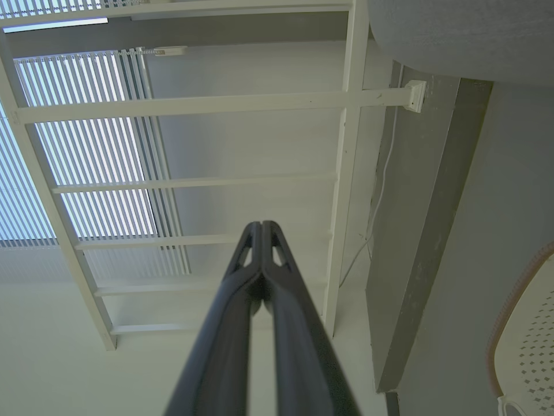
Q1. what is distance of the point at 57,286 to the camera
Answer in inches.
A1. 42.1 inches

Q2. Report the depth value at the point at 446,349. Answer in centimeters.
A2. 72.8 centimeters

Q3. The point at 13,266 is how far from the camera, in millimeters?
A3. 1011 millimeters

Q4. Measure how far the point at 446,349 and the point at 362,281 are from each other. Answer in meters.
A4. 0.387 meters

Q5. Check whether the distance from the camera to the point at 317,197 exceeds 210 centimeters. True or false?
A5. False

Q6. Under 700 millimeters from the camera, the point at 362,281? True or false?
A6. False

